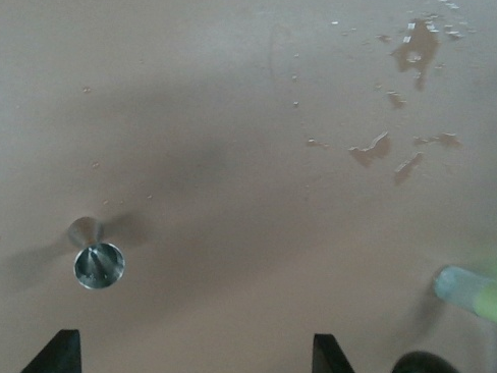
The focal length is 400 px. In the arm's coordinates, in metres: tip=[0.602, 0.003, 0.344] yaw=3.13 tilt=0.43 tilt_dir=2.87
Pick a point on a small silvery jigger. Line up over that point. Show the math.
Small silvery jigger: pixel (100, 264)
Where the gripper would land: (95, 205)
Gap right in the image ≈ -0.011 m
Gap up in the image ≈ -0.038 m
Image right, in the arm's axes = (cos(yaw), sin(yaw)) = (cos(3.13), sin(3.13)) = (-1.000, 0.012)
Image up, in the arm's axes = (-sin(yaw), cos(yaw)) = (-0.012, -1.000)
Move = gap right × image right + gap up × image up = -0.011 × (-1.000, 0.012) + (-0.038) × (-0.012, -1.000) = (0.011, 0.038) m
Goal = tip + move = (0.602, 0.003) + (0.011, 0.038) = (0.613, 0.041) m
Distance to move = √(0.011² + 0.038²) = 0.040 m
Lined up before moving (within 0.02 m)? 0.040 ≥ 0.02, so no
